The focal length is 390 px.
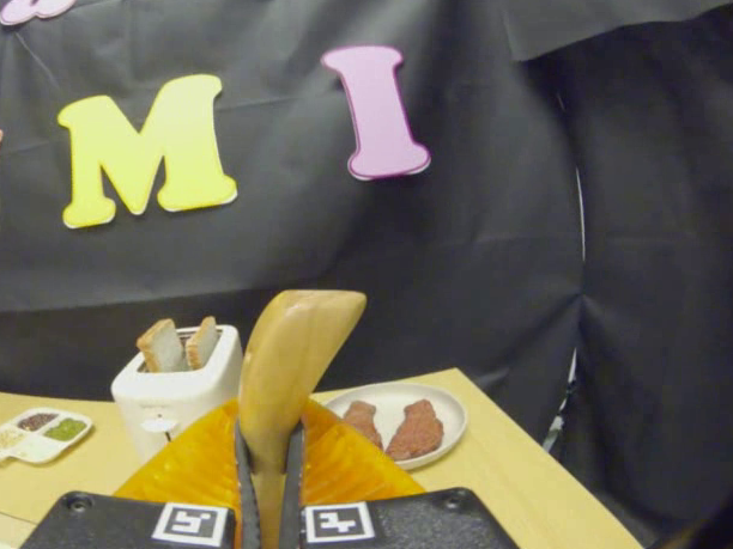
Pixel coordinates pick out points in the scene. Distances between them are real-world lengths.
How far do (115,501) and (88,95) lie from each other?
825 millimetres

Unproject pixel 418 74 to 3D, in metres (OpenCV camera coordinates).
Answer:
(0.131, -0.444, 0.676)

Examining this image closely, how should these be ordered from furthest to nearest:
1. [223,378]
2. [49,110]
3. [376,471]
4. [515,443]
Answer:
1. [49,110]
2. [515,443]
3. [223,378]
4. [376,471]

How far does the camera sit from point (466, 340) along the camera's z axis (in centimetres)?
81.6

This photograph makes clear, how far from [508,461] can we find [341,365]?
0.43 meters

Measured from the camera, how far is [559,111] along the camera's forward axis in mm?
739

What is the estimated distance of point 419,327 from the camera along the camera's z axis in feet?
2.56

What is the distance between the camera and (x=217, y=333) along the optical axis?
0.48 metres

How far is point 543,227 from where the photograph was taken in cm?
78.6

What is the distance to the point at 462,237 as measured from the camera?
0.76 metres

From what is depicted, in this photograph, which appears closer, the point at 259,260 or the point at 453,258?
the point at 259,260

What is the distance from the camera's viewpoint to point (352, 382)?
30.09 inches

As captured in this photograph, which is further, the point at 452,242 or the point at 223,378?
the point at 452,242

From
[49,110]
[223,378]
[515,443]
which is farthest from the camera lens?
[49,110]

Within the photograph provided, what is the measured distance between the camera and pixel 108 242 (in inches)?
23.31

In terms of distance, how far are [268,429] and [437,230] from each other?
68.5 cm

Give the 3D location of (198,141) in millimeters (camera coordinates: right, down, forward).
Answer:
(-298, -278, 616)

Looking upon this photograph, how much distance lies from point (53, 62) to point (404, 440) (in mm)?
1004

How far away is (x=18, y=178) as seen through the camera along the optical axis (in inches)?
19.96

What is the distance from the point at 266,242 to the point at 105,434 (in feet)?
1.51

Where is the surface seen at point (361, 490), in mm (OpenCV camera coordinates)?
(3, 60, 82)

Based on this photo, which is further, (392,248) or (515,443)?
(392,248)

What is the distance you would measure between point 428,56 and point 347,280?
547 millimetres
